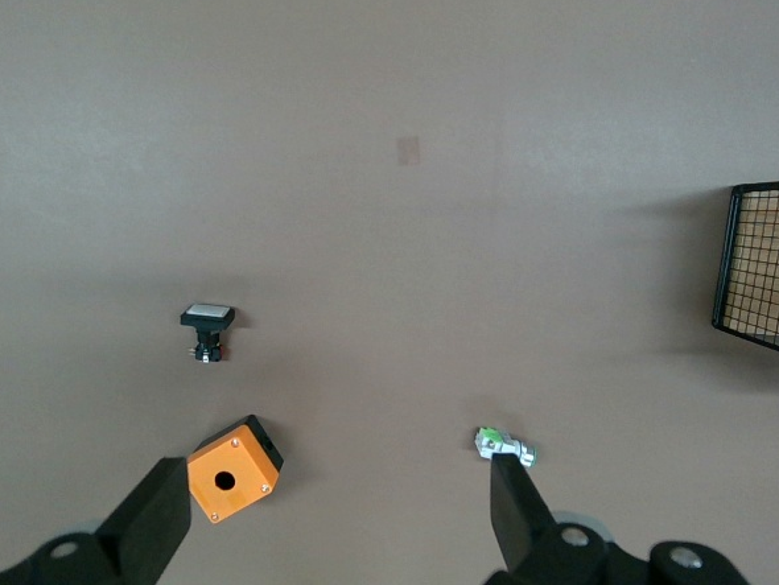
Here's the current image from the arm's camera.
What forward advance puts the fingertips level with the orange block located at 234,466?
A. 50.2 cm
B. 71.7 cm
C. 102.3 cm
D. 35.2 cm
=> D.
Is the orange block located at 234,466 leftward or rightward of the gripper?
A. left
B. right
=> A.
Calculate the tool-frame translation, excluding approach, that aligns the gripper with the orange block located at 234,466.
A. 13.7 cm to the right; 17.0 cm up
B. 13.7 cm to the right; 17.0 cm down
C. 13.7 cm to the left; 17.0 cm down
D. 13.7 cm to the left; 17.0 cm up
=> C.
